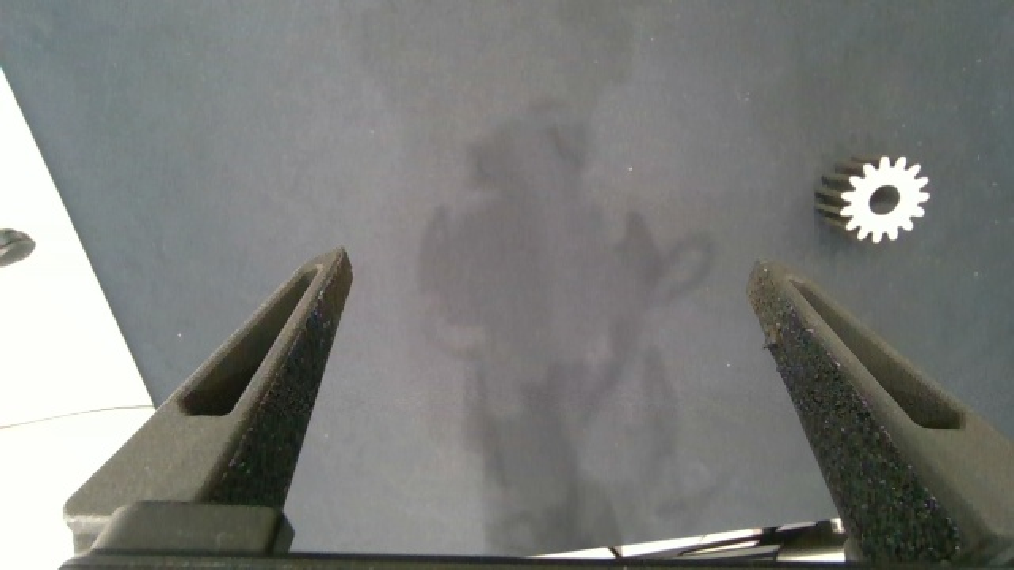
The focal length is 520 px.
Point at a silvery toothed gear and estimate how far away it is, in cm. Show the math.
Pixel: (872, 195)
Opposite edges: (872, 159), (872, 239)
Size in pixels = 239 - 159 = 80 px
Real size ~ 4.1 cm
Distance from the camera = focal length * real size / size in pixels = 520 * 4.1 / 80 = 26.6 cm
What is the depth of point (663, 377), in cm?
31.5
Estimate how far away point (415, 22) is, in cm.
26.1
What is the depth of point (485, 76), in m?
0.268
